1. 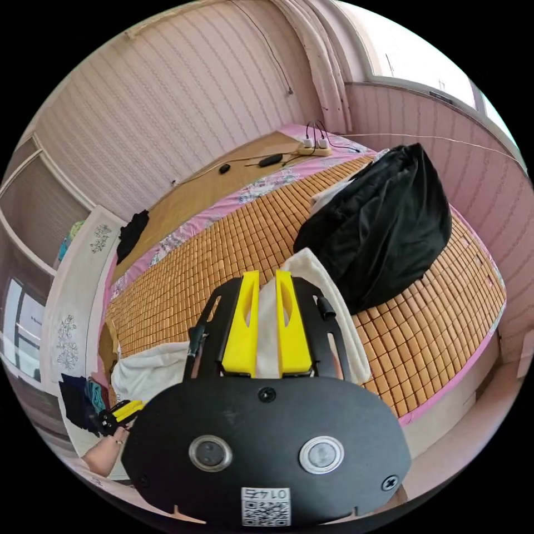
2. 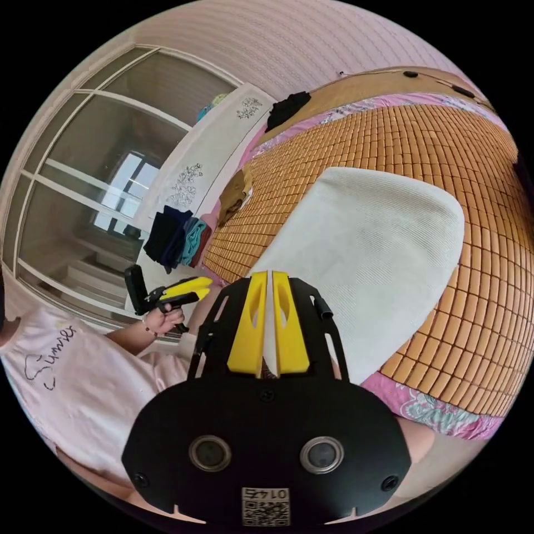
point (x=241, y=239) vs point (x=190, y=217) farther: point (x=190, y=217)
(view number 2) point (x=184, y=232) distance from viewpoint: 790 millimeters
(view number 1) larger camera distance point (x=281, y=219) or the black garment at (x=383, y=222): point (x=281, y=219)
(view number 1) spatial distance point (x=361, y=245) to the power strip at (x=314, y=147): 809 millimeters
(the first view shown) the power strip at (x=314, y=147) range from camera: 691 millimeters
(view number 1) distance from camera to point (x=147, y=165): 1099 millimeters
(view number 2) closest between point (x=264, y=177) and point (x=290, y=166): point (x=290, y=166)
